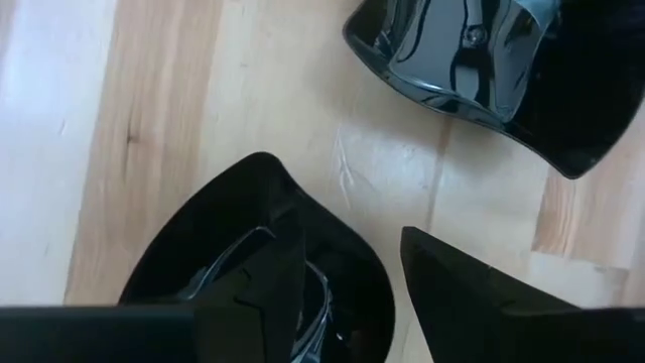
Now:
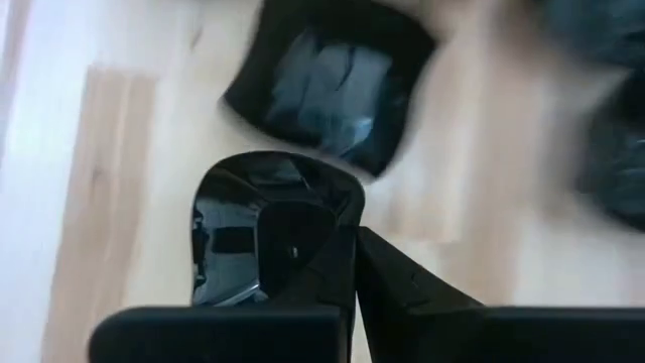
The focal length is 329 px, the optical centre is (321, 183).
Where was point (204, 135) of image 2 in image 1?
[287, 95]
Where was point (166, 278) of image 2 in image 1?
hidden
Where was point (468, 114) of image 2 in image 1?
out of view
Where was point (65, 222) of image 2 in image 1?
[83, 209]
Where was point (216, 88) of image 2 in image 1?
[309, 26]
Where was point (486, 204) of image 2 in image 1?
out of view
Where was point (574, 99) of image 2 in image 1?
out of view
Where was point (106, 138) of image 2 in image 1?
[145, 91]
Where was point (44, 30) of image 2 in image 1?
out of view
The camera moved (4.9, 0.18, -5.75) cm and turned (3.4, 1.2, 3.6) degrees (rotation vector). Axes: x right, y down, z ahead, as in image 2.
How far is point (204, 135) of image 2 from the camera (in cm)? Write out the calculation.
Same point in image 1: (287, 95)
Lens distortion: small
With the camera's turn undone = (287, 95) rotated by (-3.4, -1.2, -3.6) degrees = (276, 118)
Parallax in x = 276 - 204 = 72 px
Pixels from centre = 276 - 321 = -45 px
Depth = (focal length · move right - pixels from centre · move ahead) / parallax = (329 · 4.9 - (-45) · (-5.75)) / 72 = (1612.1 - 258.75) / 72 = 1353.35 / 72 = 18.8 cm
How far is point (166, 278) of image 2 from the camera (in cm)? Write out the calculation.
Same point in image 1: hidden, so can't triangulate
Estimated depth ≈ 18.4 cm
